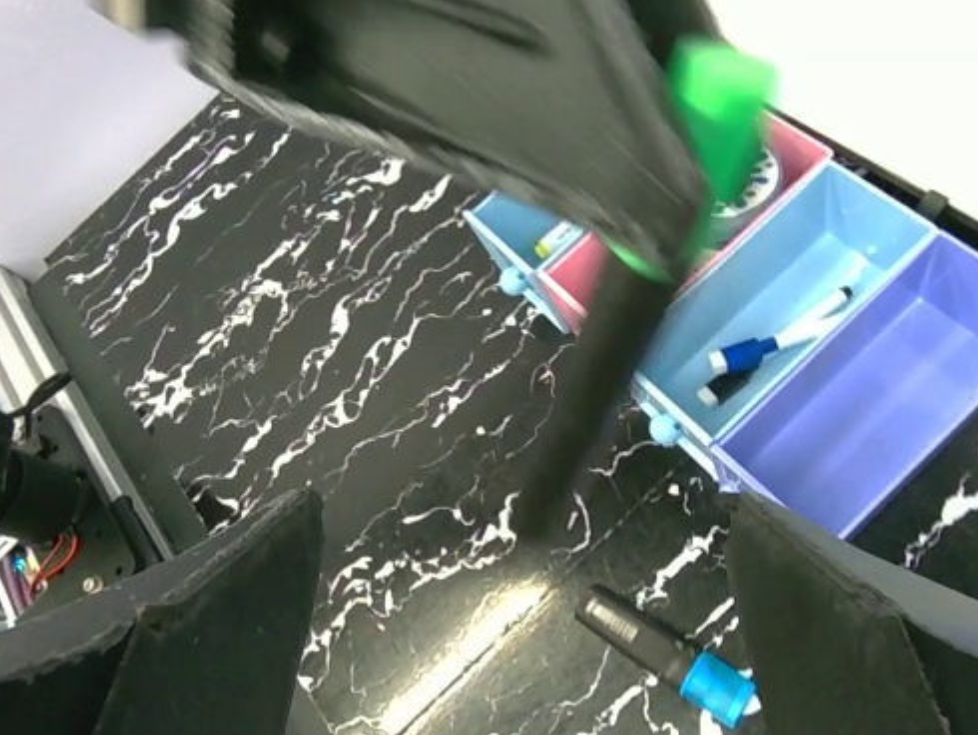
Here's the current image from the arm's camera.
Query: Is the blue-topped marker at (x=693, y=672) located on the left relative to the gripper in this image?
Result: No.
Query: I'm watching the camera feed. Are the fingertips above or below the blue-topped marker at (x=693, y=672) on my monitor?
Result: Above.
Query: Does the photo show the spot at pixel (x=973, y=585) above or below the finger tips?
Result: Below.
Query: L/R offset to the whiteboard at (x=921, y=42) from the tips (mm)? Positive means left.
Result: -232
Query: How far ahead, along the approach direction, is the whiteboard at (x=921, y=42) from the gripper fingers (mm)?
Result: 368
